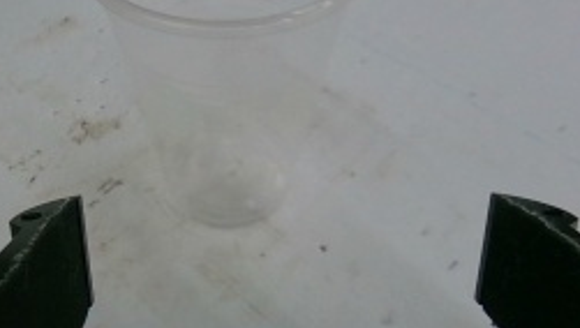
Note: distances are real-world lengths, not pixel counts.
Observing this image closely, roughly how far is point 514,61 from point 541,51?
0.017 metres

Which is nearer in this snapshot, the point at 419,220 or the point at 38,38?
the point at 419,220

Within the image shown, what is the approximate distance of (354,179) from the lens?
19.9cm

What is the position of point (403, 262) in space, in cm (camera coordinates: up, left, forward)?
(-3.4, -3.9, 17.8)

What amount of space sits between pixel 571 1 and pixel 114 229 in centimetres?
25.9

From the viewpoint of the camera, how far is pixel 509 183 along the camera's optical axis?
204 millimetres

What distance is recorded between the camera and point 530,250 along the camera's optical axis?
0.296 feet

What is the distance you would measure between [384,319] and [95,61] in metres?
0.168

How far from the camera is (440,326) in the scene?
16.4 centimetres

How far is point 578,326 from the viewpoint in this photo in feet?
0.259

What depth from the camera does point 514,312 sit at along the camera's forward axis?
0.310 ft

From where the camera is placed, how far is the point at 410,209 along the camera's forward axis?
0.631ft

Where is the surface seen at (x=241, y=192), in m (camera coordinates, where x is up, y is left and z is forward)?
(-0.010, 0.016, 0.164)

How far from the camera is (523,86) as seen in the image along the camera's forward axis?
0.789 feet

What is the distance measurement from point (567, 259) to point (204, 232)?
12.0 cm

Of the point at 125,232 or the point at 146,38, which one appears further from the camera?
the point at 125,232

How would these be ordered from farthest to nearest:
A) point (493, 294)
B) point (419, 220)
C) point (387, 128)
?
1. point (387, 128)
2. point (419, 220)
3. point (493, 294)

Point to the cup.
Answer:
[227,63]
